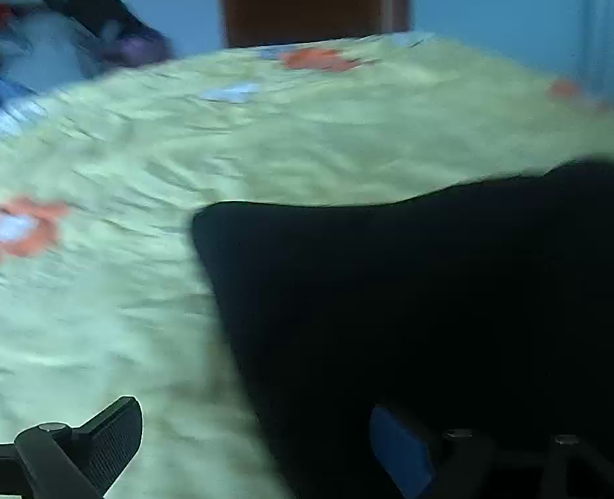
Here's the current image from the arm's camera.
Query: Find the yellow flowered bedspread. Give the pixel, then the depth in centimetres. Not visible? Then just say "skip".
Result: (70, 277), 26 cm
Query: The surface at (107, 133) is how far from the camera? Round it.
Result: About 44 cm
